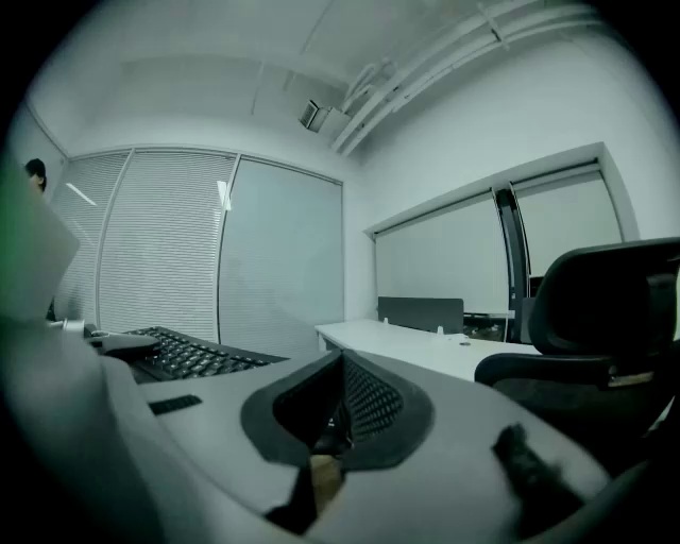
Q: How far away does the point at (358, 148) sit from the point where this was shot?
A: 2.09 metres
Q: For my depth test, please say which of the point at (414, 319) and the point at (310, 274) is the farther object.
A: The point at (310, 274)
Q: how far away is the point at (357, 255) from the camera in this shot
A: 1.82 metres
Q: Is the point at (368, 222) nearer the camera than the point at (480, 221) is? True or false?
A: False
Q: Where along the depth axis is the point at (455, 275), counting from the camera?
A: 1.11 metres
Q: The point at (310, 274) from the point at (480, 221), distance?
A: 1.51 metres
